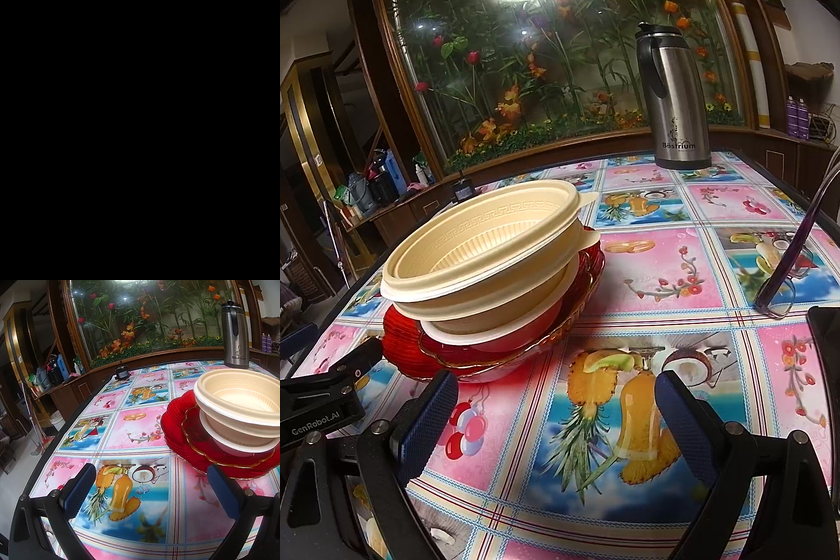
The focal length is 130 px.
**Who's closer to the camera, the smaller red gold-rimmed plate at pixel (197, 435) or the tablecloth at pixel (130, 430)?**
the smaller red gold-rimmed plate

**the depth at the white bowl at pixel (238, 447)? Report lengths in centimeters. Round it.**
around 11 cm

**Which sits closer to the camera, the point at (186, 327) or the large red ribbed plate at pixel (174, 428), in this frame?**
the large red ribbed plate at pixel (174, 428)

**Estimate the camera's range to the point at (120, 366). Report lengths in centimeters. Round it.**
around 60 cm

